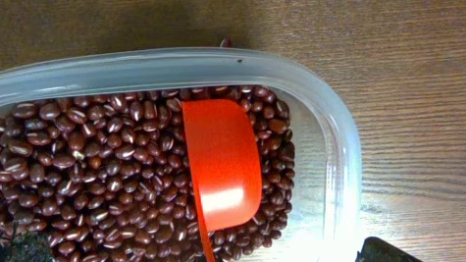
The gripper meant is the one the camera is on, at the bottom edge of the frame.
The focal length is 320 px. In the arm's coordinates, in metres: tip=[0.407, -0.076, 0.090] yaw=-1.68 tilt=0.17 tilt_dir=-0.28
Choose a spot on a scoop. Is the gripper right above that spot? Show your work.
Scoop: pixel (225, 167)
Spot straight below the gripper: (205, 199)
Gap right in the picture ≈ 0.008 m
Gap up in the picture ≈ 0.013 m
Picture right, in the arm's axes = (cos(yaw), sin(yaw)) = (cos(-1.68), sin(-1.68)) = (-0.109, -0.994)
Picture up, in the arm's axes = (-sin(yaw), cos(yaw)) = (0.994, -0.109)
Move = gap right × picture right + gap up × picture up = 0.008 × (-0.109, -0.994) + 0.013 × (0.994, -0.109) = (0.012, -0.009) m
New position = tip + move = (0.407, -0.076) + (0.012, -0.009) = (0.419, -0.085) m
Distance to move = √(0.012² + (-0.009)²) = 0.015 m
Lined up (within 0.02 m)? 0.015 < 0.02, so yes
